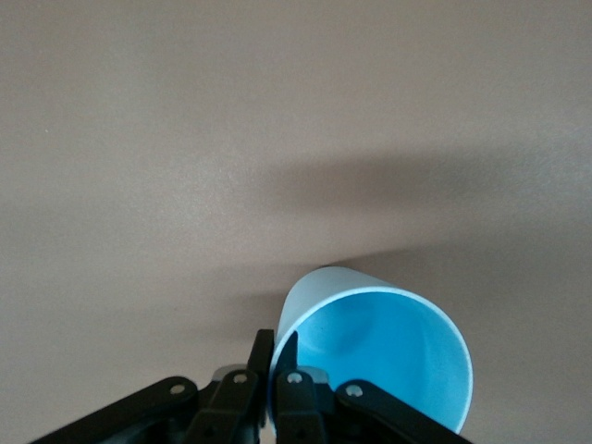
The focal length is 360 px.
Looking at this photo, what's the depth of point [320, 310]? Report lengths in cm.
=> about 21.2cm
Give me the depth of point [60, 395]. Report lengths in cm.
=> about 22.7cm
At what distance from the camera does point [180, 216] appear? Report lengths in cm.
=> about 21.1cm
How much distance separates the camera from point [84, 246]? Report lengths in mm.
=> about 217mm
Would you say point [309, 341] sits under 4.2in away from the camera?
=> no
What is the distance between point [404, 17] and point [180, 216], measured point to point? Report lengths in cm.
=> about 16.8cm
